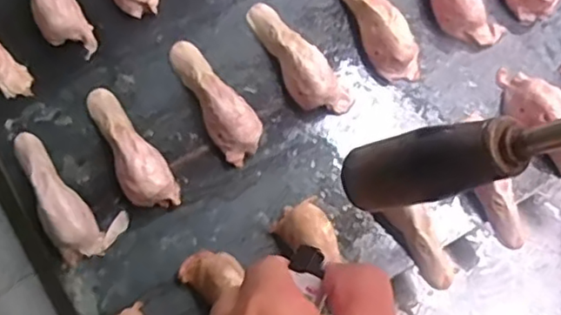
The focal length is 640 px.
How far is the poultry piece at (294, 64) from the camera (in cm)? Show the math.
Edges: (254, 4), (336, 114)
Physical size ≈ 13.7 cm
Apparent size = sqrt((336 - 254)^2 + (114 - 4)^2) = 137 px
Depth = focal length * physical size / apparent size = 640 * 13.7 / 137 = 64.0 cm
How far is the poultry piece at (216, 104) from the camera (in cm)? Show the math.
Edges: (174, 43), (253, 154)
Physical size ≈ 13.5 cm
Apparent size = sqrt((253 - 174)^2 + (154 - 43)^2) = 136 px
Depth = focal length * physical size / apparent size = 640 * 13.5 / 136 = 63.5 cm
